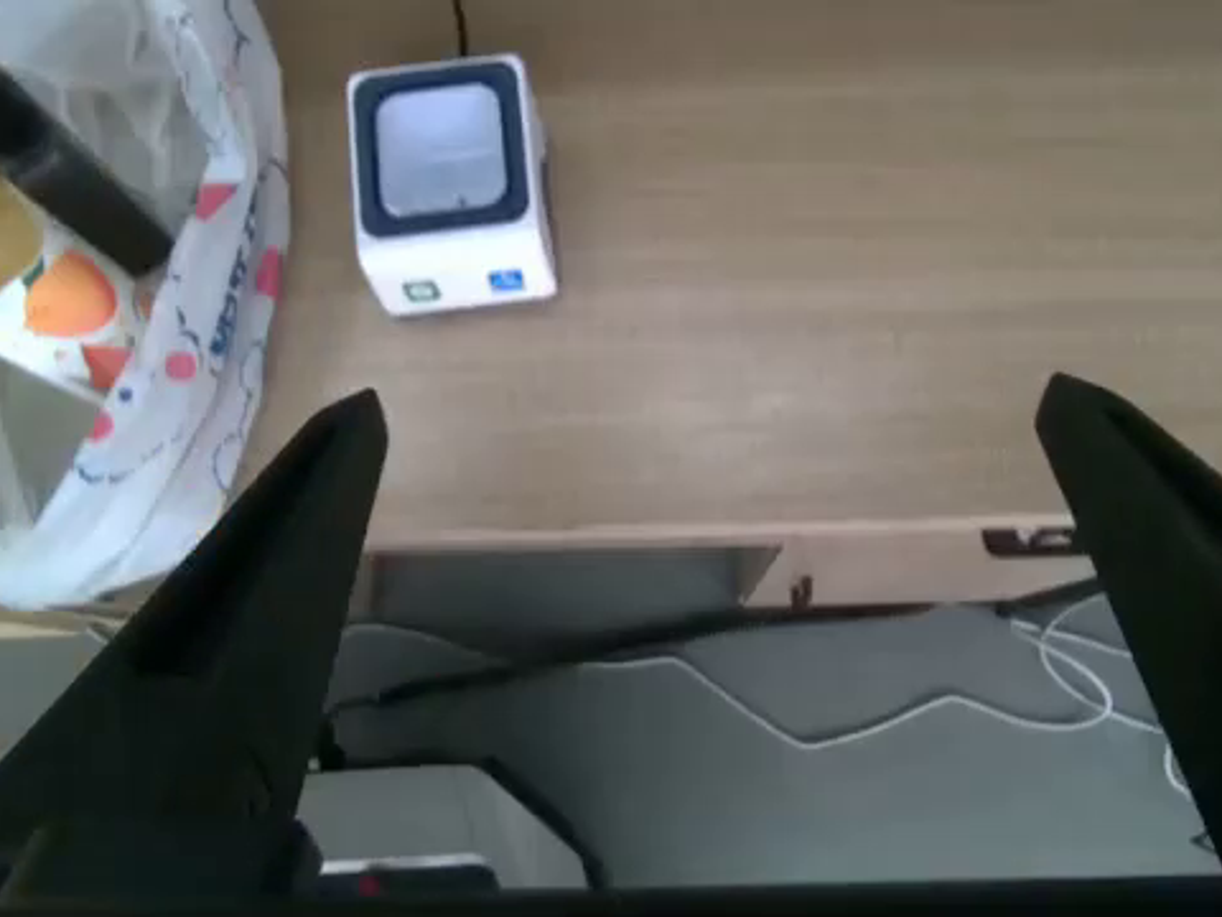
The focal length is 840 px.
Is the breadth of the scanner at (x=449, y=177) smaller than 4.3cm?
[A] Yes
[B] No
B
